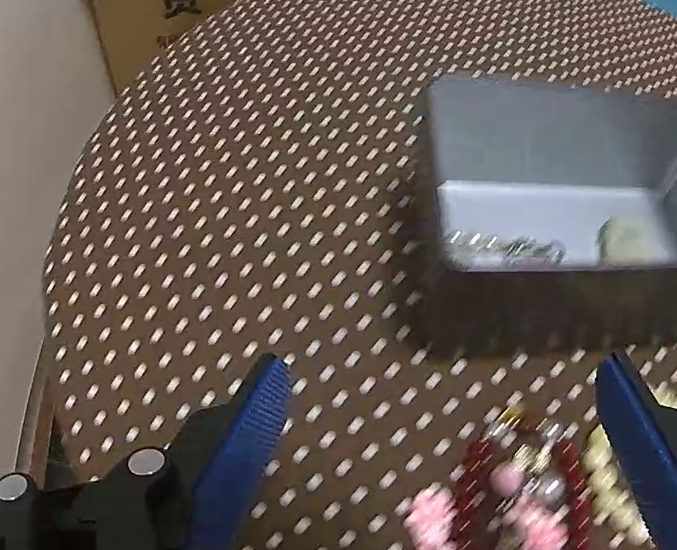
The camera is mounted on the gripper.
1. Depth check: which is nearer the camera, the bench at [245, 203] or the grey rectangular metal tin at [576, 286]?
the grey rectangular metal tin
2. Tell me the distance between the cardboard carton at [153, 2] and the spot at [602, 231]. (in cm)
roughly 103.6cm
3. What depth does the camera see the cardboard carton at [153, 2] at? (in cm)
roughly 93.3cm
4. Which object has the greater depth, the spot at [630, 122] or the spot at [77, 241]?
the spot at [77, 241]
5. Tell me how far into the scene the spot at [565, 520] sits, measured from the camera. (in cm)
roughly 16.2cm
